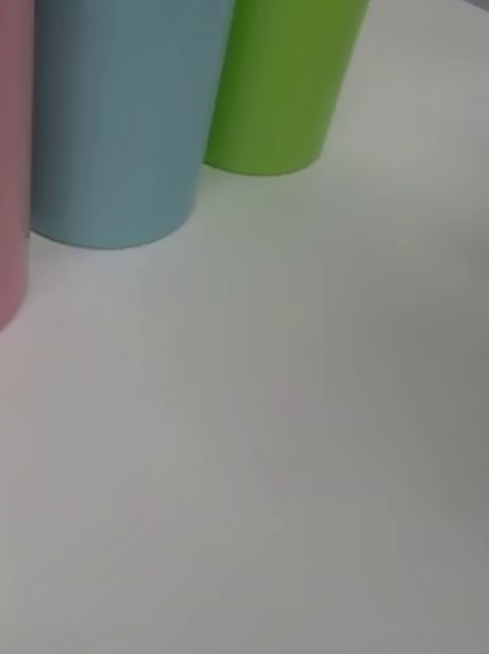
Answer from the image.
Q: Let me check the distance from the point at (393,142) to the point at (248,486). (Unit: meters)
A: Roughly 0.409 meters in a straight line.
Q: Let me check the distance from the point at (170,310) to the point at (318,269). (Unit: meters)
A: Roughly 0.120 meters in a straight line.
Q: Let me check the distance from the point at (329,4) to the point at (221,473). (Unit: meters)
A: Roughly 0.334 meters in a straight line.
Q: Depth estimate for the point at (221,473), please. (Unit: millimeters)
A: It's roughly 395 millimeters from the lens.
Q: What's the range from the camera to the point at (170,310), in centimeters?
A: Roughly 47.2 centimeters.
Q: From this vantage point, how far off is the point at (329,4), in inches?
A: I'd say 20.1 inches.
